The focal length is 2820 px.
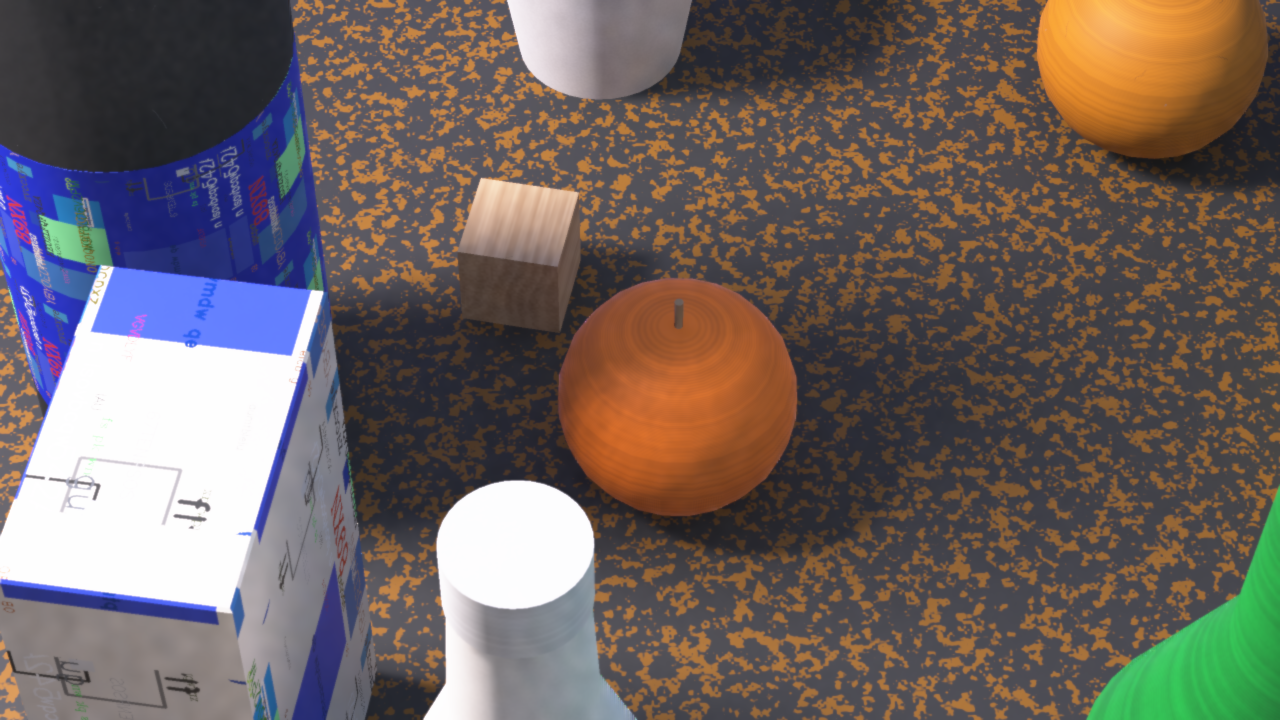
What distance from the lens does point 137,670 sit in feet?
2.081

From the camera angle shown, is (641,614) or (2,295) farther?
(2,295)

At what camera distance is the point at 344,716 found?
753 millimetres

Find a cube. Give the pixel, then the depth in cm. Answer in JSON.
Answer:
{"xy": [519, 255], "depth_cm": 85.3}

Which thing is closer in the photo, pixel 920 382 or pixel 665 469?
pixel 665 469

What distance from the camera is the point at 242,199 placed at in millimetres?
731

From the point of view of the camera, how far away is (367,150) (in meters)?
0.924

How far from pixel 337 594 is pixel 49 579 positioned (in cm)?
12.1

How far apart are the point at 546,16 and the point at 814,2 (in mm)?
109

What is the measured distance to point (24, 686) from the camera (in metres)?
0.647

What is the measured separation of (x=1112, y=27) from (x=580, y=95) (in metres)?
0.178

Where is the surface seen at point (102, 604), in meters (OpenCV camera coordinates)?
(-0.117, 0.053, 0.615)

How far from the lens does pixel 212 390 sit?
648 millimetres

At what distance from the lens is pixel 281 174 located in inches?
29.20

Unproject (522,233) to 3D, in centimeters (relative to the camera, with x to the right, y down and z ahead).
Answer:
(-3.6, -3.9, 85.8)

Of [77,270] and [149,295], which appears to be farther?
[77,270]

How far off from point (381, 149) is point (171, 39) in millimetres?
248

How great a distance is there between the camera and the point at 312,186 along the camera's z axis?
0.775 m
